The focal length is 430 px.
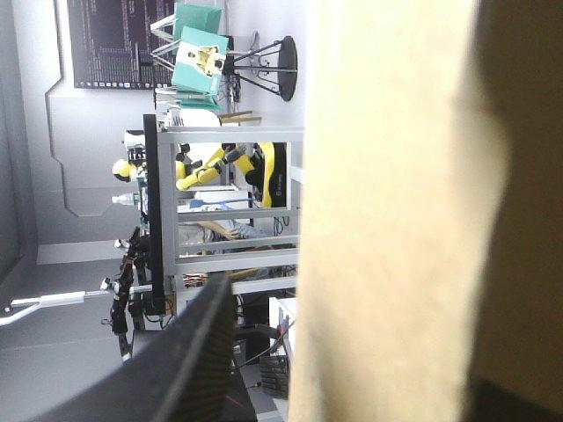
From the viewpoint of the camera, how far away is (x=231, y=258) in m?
1.99

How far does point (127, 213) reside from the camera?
5.81 meters

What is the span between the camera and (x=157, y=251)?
1843mm

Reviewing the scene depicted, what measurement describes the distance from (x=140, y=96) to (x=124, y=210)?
1513 millimetres

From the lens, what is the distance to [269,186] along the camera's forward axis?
3654mm

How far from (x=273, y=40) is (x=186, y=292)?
8.595 ft

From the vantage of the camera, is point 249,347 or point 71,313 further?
point 71,313

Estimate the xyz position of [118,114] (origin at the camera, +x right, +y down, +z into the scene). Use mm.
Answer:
(-2026, -951, 5553)

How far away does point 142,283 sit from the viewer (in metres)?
2.08

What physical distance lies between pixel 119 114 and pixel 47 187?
129.1 cm

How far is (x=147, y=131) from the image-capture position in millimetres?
1763

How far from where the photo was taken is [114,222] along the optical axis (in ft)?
19.04

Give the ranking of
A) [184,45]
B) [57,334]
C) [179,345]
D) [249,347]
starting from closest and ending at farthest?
[179,345], [249,347], [184,45], [57,334]

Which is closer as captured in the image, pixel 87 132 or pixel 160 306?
pixel 160 306

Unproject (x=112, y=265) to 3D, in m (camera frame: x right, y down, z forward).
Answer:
(-2.133, 0.987, 5.632)

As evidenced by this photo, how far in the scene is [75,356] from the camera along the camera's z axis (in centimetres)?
426.6

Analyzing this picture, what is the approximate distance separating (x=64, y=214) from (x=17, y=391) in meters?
2.40

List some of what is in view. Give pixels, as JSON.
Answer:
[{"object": "board", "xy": [387, 221]}]
